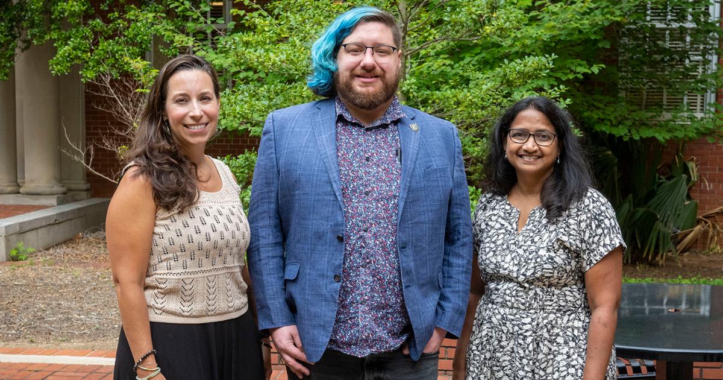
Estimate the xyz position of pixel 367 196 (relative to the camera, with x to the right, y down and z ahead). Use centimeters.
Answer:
(2, 2, 258)

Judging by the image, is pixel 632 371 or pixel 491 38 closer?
pixel 632 371

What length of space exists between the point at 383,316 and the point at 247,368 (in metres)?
0.53

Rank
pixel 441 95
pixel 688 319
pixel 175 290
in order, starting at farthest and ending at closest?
pixel 441 95, pixel 688 319, pixel 175 290

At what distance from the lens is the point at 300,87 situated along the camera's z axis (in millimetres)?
5199

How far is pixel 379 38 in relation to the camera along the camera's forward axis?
8.64 ft

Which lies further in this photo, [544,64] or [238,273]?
[544,64]

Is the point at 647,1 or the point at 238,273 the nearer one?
the point at 238,273

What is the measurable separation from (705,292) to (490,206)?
1962mm

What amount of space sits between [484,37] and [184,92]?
360cm

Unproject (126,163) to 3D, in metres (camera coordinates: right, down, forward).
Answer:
(-0.82, -0.09, 2.55)

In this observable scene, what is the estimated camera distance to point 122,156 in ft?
8.84

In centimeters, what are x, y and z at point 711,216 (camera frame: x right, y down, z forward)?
(513, 38, 1074)

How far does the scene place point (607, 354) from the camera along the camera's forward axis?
8.62 feet

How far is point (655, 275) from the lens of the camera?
30.0 ft

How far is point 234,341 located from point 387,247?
632 millimetres

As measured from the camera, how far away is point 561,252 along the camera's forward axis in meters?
2.64

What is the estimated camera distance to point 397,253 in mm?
2562

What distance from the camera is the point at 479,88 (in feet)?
17.7

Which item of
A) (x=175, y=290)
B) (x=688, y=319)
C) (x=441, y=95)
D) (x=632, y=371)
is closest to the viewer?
(x=175, y=290)

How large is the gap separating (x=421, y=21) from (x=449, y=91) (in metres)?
0.63

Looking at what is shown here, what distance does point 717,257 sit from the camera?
10.3m

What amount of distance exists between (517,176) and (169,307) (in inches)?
56.3
